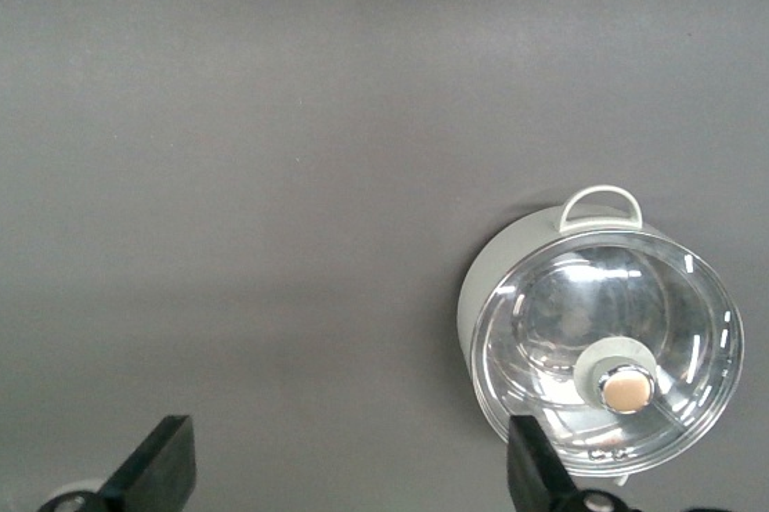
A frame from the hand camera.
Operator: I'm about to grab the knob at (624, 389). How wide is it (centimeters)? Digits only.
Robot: 4.3
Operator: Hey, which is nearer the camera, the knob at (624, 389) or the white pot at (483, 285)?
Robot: knob
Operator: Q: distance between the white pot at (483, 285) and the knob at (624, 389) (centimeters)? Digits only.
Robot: 15.0
